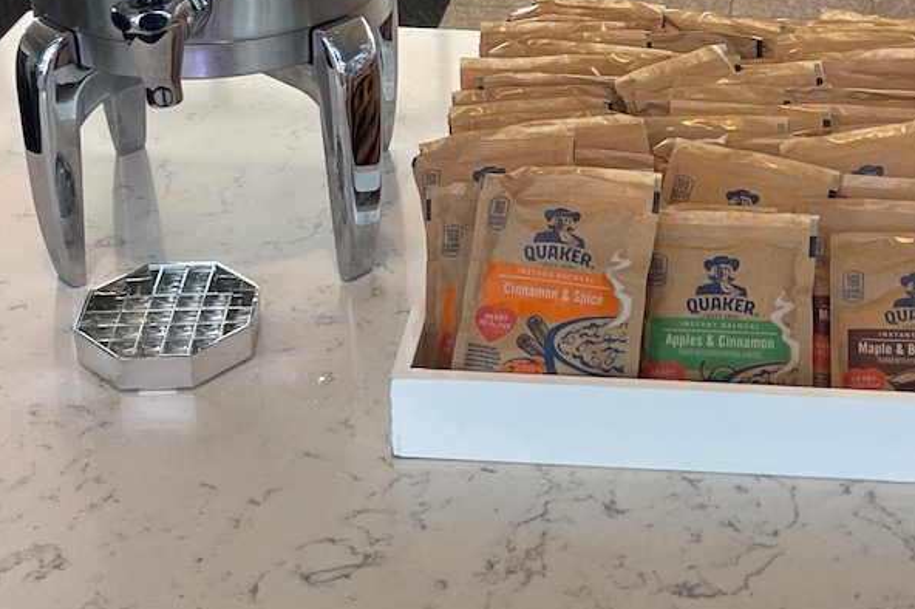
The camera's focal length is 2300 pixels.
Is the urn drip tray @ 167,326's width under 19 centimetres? Yes.
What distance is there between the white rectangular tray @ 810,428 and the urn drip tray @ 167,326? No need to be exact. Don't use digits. Forty-one centimetres.
